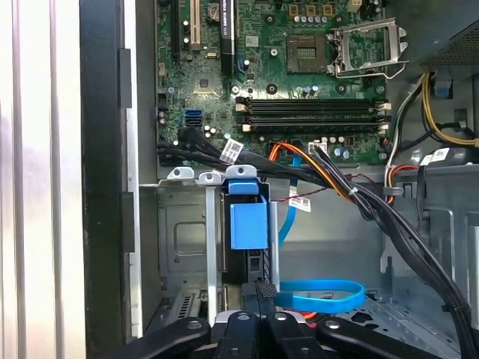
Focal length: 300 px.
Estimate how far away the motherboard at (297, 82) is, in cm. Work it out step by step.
True span ≈ 24.2 cm
Endpoints: (157, 82), (385, 82)
Apparent span = 385 - 157 = 228 px
Depth = focal length * true span / apparent span = 300 * 24.2 / 228 = 31.8 cm
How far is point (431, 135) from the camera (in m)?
0.294
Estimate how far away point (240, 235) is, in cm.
16.7
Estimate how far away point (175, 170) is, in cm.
16.8
